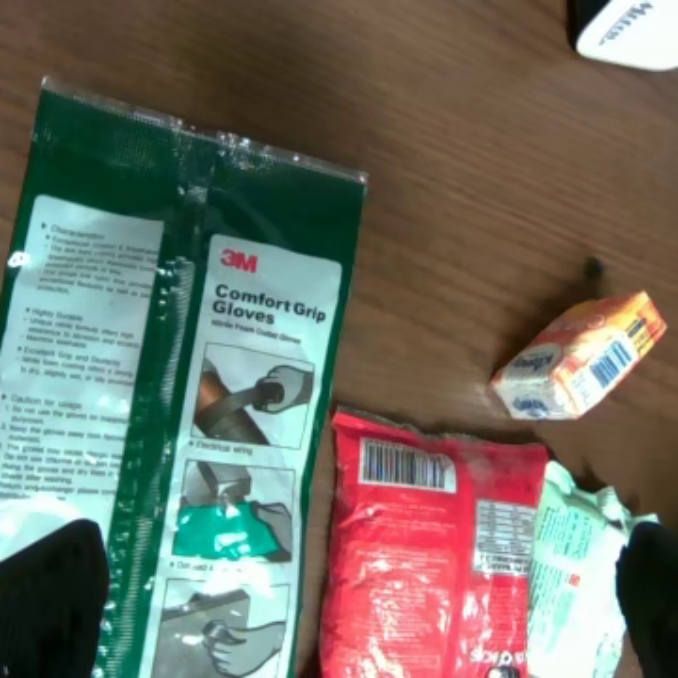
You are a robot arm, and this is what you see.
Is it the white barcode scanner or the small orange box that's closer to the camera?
The small orange box.
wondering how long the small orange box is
3.4 inches.
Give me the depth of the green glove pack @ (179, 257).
10.0 inches.
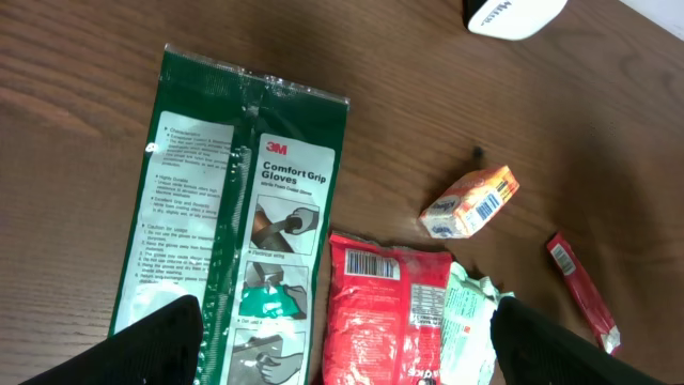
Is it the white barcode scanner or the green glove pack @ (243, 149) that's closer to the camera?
The green glove pack.
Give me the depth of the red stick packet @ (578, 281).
14.5 inches.
